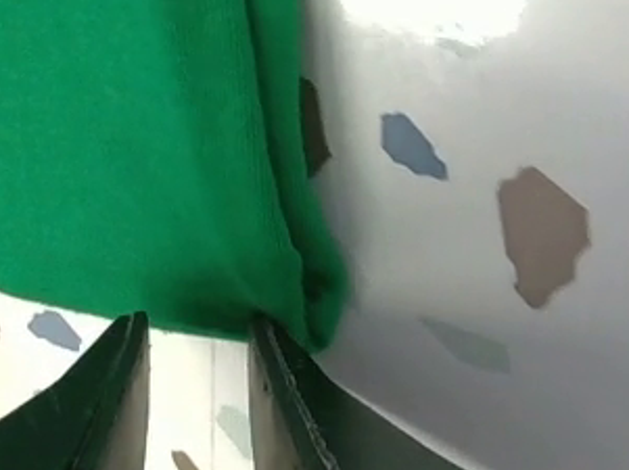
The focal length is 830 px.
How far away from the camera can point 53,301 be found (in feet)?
0.570

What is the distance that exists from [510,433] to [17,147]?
0.102 m

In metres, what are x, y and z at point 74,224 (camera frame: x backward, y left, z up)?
(-0.154, 0.046, 0.002)

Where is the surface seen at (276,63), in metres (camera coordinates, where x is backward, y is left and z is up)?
(-0.120, 0.006, 0.025)

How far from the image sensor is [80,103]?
138 millimetres

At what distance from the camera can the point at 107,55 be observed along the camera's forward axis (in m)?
0.129

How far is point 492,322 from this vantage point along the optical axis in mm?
126

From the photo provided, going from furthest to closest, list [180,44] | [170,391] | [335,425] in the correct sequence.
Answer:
[170,391]
[180,44]
[335,425]

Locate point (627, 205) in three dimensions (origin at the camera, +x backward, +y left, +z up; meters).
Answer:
(-0.107, -0.038, 0.004)

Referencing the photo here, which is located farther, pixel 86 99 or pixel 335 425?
pixel 86 99

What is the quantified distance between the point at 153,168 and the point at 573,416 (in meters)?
0.075

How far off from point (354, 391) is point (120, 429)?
0.185 ft

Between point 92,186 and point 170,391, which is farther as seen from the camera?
point 170,391

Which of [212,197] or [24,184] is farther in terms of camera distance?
[24,184]

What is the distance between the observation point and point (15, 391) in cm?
22.0

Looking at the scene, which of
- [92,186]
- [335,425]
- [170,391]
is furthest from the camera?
[170,391]

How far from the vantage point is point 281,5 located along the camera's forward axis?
0.115 metres

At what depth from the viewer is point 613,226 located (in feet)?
0.359

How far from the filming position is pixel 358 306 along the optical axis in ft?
0.454

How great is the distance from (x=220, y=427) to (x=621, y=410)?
0.084 m

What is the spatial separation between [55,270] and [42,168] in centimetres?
2.5

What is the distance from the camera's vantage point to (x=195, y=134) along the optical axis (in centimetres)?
12.6

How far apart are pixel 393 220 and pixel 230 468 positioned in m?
0.081
